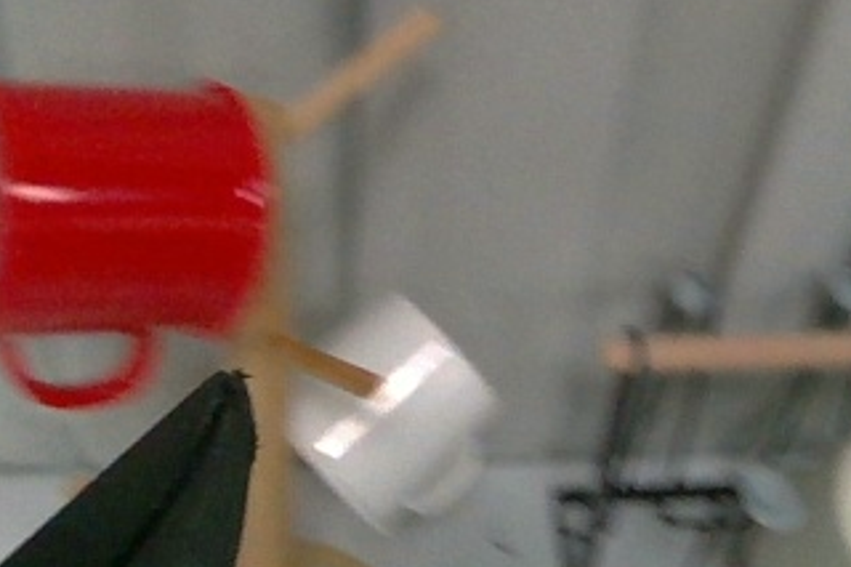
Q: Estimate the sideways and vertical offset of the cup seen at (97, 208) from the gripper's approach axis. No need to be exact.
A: 11 centimeters to the left, then 7 centimeters down
